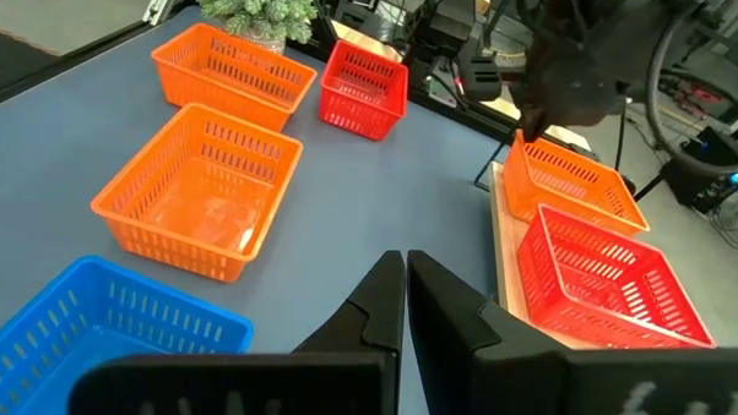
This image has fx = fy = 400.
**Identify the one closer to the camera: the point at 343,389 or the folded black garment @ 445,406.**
not found

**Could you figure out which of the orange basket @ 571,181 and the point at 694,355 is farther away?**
the orange basket @ 571,181

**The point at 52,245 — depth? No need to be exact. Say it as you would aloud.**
twenty-nine centimetres

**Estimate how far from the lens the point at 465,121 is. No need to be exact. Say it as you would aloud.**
sixty-five centimetres

